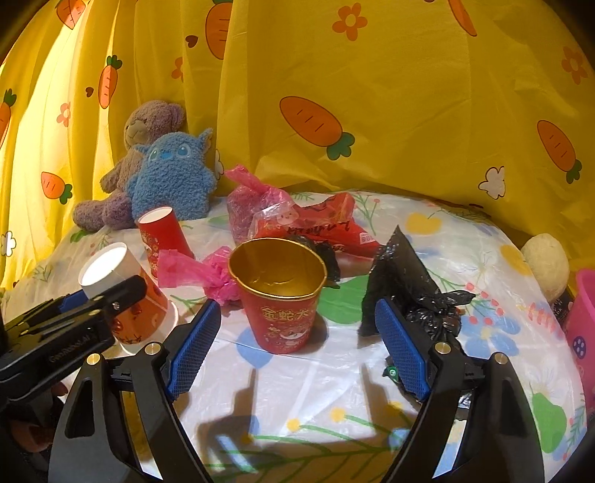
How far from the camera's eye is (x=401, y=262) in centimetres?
17.2

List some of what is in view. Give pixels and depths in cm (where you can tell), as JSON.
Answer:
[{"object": "pink bucket", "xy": [584, 316]}, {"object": "black plastic bag", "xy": [409, 282], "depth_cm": 17.2}, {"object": "yellow carrot curtain", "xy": [372, 74], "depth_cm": 29.1}]

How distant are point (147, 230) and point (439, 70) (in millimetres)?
454

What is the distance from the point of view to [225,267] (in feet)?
0.710

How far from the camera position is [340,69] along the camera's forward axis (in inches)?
12.74

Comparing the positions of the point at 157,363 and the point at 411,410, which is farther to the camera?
the point at 411,410

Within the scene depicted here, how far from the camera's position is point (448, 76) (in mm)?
206

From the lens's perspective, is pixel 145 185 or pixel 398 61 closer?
pixel 398 61

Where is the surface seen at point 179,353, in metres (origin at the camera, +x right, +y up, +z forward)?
(-0.044, -0.042, 0.072)

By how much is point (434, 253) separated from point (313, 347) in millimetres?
217

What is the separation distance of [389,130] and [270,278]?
1.025ft

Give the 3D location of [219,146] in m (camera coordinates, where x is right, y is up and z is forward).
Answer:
(-0.147, 0.188, 0.402)

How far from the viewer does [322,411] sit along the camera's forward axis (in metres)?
0.137

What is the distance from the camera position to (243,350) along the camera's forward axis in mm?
189

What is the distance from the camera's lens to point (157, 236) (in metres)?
0.248

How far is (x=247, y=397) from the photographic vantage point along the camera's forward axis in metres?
0.149

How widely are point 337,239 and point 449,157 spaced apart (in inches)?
10.04

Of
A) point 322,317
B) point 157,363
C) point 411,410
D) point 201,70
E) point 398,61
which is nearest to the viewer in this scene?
point 157,363
